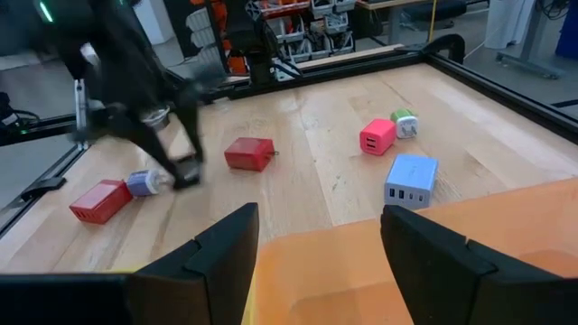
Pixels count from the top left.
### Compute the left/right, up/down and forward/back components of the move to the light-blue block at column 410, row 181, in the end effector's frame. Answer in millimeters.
It's 109 mm right, 63 mm down and 172 mm forward in the gripper's frame.

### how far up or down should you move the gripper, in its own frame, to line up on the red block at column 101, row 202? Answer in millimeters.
The TCP, moving up or down in the end effector's frame to center on the red block at column 101, row 202, needs to go 113 mm down.

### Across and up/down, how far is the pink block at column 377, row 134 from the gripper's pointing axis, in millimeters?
The sideways and vertical offset from the gripper's axis to the pink block at column 377, row 134 is 98 mm right and 38 mm down.

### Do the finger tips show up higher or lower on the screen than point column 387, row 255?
The finger tips are higher in the picture.

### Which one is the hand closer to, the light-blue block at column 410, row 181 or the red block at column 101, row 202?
The light-blue block is nearer.

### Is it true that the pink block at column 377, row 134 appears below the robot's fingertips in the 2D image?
No.

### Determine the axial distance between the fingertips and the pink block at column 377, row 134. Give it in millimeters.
263 mm or so.

